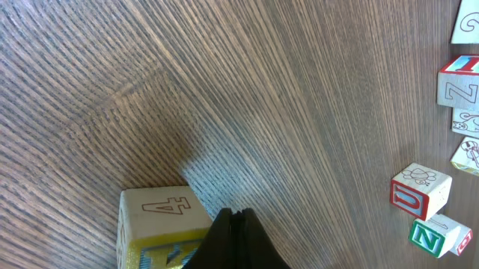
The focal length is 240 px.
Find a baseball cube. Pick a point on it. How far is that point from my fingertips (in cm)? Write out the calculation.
Where the fingertips would meet: pixel (237, 220), depth ≈ 9.5 cm
Baseball cube: pixel (420, 184), depth ≈ 19.0 cm
Ahead = object depth − fingertip depth = 19.0 − 9.5 = 9.5 cm
Right of the fingertips ≈ 14.4 cm
Down from the fingertips ≈ 0.5 cm
Total distance = √(ahead² + right² + down²) = √(9.5² + 14.4² + 0.5²) = 17.3 cm
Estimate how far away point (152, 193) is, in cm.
9.9
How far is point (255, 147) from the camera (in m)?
0.123
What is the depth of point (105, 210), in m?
0.097
